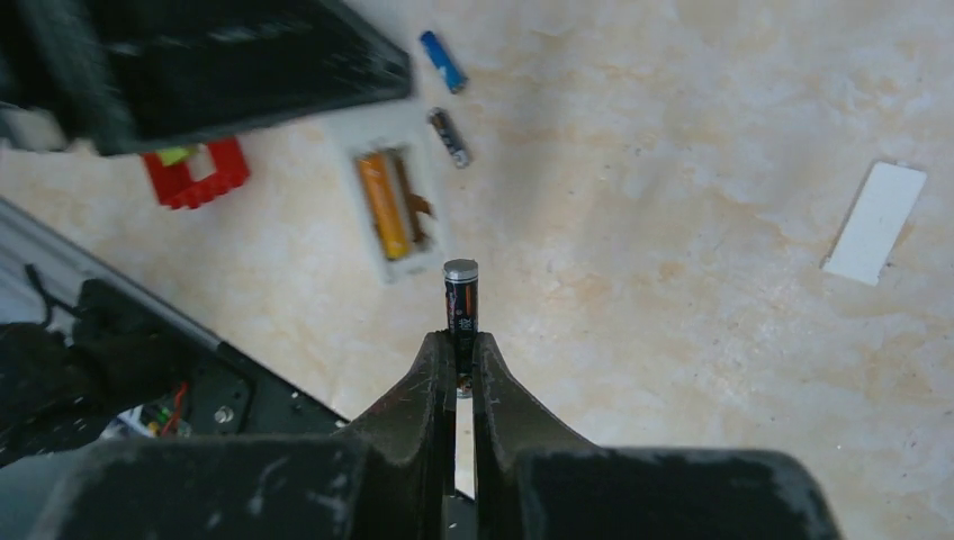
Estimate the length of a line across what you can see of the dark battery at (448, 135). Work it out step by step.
Physical span ≈ 4.4 cm
Endpoints: (432, 108), (467, 166)
Apparent span = √((467 − 432)² + (166 − 108)²) = 68 px
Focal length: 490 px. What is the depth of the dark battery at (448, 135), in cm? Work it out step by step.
Distance = focal length × physical span / apparent span = 490 × 4.4 / 68 = 31.7 cm
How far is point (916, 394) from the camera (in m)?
0.26
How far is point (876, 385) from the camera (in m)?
0.27
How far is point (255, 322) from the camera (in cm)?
39.3
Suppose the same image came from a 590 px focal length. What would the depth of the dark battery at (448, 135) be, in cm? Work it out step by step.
Distance = focal length × physical span / apparent span = 590 × 4.4 / 68 = 38.2 cm
